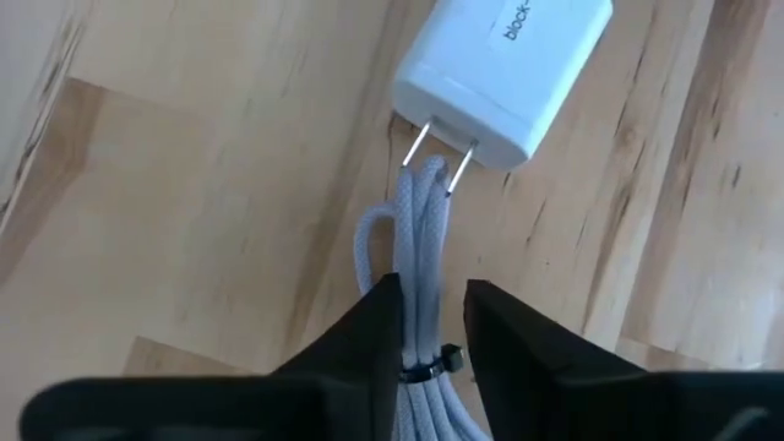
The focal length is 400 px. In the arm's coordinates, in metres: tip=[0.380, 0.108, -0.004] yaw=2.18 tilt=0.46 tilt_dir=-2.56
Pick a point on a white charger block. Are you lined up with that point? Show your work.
White charger block: pixel (502, 74)
Where the gripper would land: (438, 291)
Error right in the picture ≈ 0.012 m
Error up in the picture ≈ 0.051 m
Picture right, in the arm's axes = (cos(yaw), sin(yaw)) = (cos(2.18), sin(2.18)) = (-0.572, 0.820)
Picture up, in the arm's axes = (-sin(yaw), cos(yaw)) = (-0.820, -0.572)
Move = error right · picture right + error up · picture up = 0.012 · (-0.572, 0.820) + 0.051 · (-0.820, -0.572) = (-0.049, -0.019) m
Goal = tip + move = (0.380, 0.108) + (-0.049, -0.019) = (0.331, 0.089) m
Length of the move = √((-0.049)² + (-0.019)²) = 0.053 m
Lined up (within 0.02 m)? 0.053 ≥ 0.02, so no
